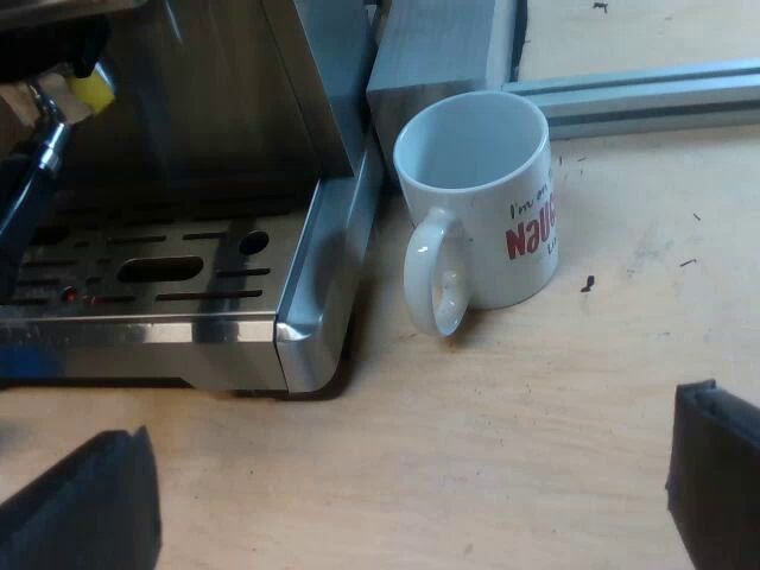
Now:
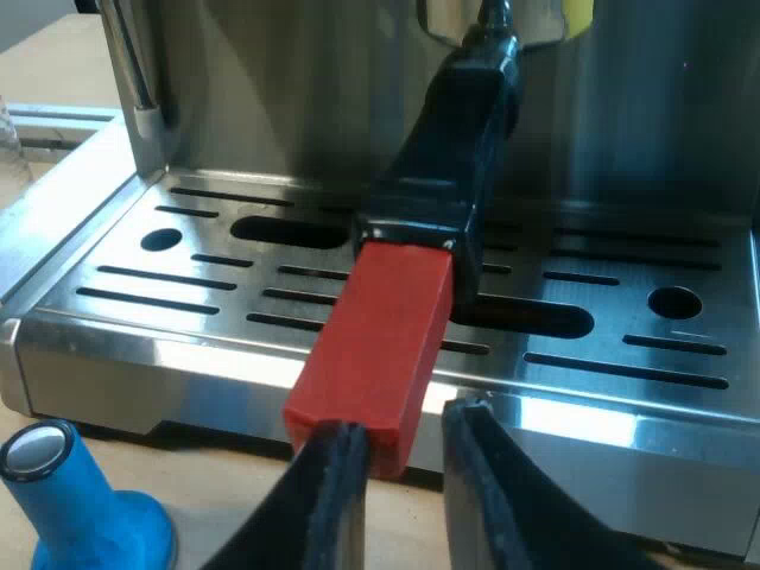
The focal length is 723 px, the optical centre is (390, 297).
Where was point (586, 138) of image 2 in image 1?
[199, 137]
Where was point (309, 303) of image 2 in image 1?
[37, 286]
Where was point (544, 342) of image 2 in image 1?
[169, 285]
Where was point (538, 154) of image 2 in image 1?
[178, 151]
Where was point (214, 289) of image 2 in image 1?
out of view
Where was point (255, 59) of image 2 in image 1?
out of view
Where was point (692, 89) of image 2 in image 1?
[242, 99]
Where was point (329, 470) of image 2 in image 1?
on the gripper
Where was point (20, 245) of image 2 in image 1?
out of view
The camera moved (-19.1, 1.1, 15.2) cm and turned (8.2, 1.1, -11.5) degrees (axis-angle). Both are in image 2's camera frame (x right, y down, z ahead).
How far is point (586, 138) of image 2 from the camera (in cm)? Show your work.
Same point in image 1: (199, 137)
Lens distortion: small
With the camera's turn undone = (199, 137) rotated by (-8.2, -1.1, 11.5) degrees = (214, 206)
Parallax in x = 214 − 586 = -372 px
Pixels from centre = 214 − 390 = -176 px
Depth = (focal length × move right − pixels from centre × move ahead) ÷ parallax = (723 × (-19.1) − (-176) × 15.2) ÷ (-372) = (-13809.3 − (-2675.2)) ÷ (-372) = -11134.1 ÷ (-372) = 29.9 cm
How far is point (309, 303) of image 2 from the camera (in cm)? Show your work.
Same point in image 1: (37, 286)
Lens distortion: small
With the camera's turn undone = (37, 286) rotated by (-8.2, -1.1, 11.5) degrees = (18, 317)
Parallax in x = 18 − 309 = -291 px
Pixels from centre = 18 − 390 = -372 px
Depth = (focal length × move right − pixels from centre × move ahead) ÷ parallax = (723 × (-19.1) − (-372) × 15.2) ÷ (-291) = (-13809.3 − (-5654.4)) ÷ (-291) = -8154.9 ÷ (-291) = 28.0 cm
